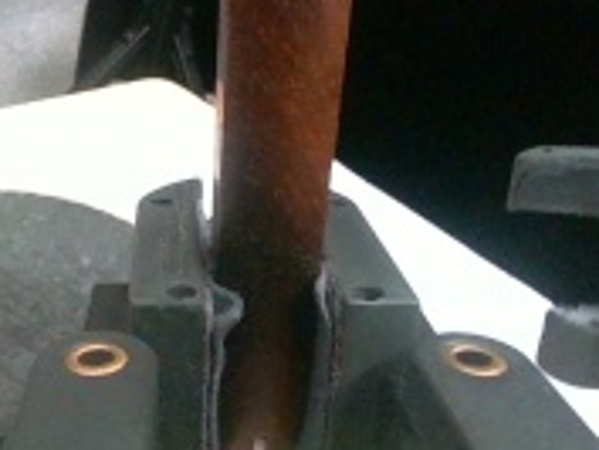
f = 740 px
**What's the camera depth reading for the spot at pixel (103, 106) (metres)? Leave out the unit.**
0.589

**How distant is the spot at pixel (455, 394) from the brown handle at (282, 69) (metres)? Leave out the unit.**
0.036

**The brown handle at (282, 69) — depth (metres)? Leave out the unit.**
0.076

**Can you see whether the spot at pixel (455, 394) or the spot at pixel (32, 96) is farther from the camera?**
spot at pixel (32, 96)

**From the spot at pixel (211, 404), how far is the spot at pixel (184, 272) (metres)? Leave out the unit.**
0.015

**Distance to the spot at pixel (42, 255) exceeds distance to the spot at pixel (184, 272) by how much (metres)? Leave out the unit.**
0.294

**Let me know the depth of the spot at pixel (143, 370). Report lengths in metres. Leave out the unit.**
0.069

